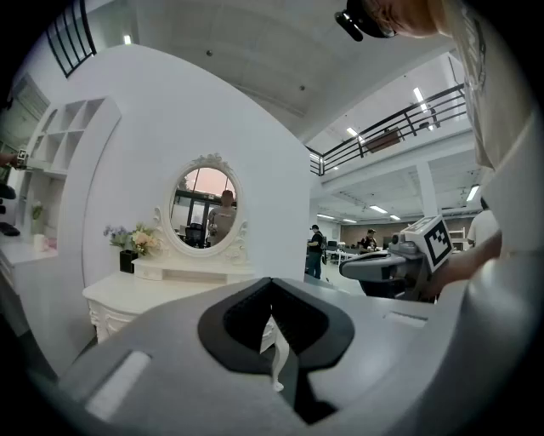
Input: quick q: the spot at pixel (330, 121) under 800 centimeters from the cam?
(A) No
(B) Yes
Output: B
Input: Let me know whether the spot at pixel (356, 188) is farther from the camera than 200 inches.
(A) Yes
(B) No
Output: B
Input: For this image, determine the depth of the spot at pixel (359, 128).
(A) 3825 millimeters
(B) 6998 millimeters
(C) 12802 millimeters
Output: A
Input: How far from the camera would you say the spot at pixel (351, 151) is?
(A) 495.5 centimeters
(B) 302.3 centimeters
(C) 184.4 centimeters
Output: B
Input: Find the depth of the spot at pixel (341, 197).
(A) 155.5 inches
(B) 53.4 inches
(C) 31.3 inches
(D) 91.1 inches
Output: A
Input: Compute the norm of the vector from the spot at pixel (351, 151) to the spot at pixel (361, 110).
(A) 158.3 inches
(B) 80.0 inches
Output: B
